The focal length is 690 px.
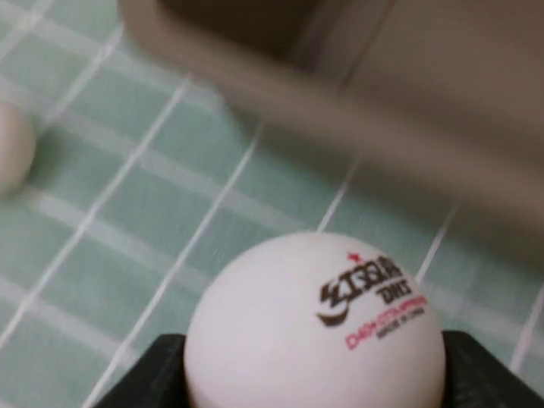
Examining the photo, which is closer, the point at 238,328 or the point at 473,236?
the point at 238,328

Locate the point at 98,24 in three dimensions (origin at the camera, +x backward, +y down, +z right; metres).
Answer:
(-0.396, -0.102, -0.099)

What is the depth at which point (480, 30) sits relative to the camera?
344 mm

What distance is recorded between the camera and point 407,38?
347 mm

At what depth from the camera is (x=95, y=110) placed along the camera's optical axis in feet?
1.204

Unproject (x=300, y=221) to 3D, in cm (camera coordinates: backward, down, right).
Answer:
(-31.8, 0.8, 1.3)

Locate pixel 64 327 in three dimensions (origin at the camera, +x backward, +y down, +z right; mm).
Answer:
(-311, 55, -93)

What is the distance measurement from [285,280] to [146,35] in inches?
6.99

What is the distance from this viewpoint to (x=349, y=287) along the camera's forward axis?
3.80 inches

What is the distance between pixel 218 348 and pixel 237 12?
227 mm

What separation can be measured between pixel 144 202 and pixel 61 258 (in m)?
0.046

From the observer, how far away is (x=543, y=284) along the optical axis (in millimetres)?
283

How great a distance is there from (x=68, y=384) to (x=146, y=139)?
125mm

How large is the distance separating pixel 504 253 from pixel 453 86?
0.090 meters

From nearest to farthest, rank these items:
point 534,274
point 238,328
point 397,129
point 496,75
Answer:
point 238,328
point 397,129
point 534,274
point 496,75

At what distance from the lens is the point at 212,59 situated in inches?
9.84

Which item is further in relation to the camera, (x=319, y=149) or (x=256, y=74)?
(x=319, y=149)

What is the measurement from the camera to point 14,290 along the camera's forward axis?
324 millimetres

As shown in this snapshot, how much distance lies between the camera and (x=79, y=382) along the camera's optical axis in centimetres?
29.8

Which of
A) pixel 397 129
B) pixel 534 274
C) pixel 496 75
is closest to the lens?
pixel 397 129

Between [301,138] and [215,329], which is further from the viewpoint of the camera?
[301,138]

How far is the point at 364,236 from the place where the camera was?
30.7cm
